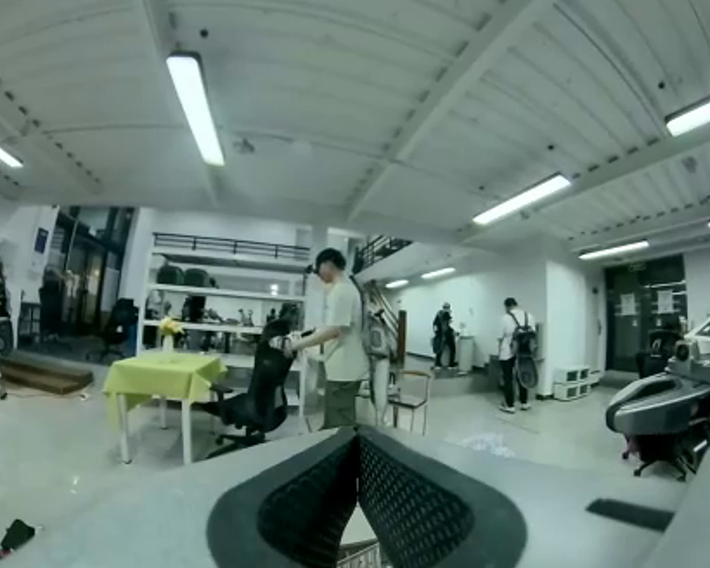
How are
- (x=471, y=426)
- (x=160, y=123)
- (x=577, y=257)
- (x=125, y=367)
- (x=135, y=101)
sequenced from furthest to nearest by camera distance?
(x=577, y=257), (x=471, y=426), (x=160, y=123), (x=135, y=101), (x=125, y=367)

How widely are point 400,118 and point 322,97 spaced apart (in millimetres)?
676

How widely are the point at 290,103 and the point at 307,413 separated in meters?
3.25

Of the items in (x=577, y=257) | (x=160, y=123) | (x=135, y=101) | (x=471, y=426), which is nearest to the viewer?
(x=135, y=101)

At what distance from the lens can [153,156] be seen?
2399mm

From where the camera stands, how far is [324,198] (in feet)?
11.77

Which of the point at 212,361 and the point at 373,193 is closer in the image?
the point at 212,361

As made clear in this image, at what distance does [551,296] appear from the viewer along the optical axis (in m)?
3.81

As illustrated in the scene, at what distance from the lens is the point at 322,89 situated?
5.756 feet

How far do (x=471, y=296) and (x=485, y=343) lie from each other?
101.9 cm

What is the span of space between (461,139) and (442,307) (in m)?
3.92

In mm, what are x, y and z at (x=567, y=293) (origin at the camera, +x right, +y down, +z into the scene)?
(3800, 130, 3968)

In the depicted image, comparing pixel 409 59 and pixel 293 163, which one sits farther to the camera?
pixel 293 163

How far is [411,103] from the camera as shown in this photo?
1.86 meters

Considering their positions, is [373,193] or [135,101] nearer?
[135,101]

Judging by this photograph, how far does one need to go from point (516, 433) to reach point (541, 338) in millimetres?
2058

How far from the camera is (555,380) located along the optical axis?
11.886 feet

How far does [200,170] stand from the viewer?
256.6cm

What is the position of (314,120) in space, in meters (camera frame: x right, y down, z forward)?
(-0.352, -1.458, 2.108)

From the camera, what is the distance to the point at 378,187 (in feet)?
9.41

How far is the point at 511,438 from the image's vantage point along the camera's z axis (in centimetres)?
226.3

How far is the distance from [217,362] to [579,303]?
582.5cm

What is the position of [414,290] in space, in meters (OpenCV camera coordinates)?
(1.585, 0.155, 6.836)
